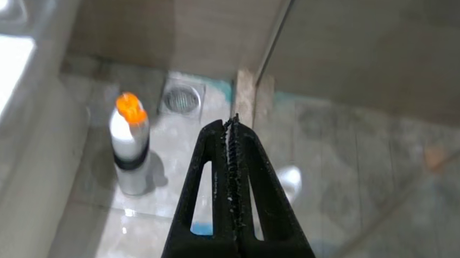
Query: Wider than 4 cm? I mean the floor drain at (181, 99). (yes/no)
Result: Yes
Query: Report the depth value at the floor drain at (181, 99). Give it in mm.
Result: 825
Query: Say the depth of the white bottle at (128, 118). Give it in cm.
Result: 48.6
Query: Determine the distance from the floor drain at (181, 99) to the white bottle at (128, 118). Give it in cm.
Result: 35.3
